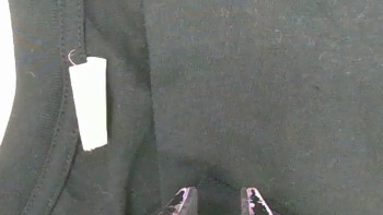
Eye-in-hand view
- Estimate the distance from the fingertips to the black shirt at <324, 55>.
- 71 mm from the fingertips.
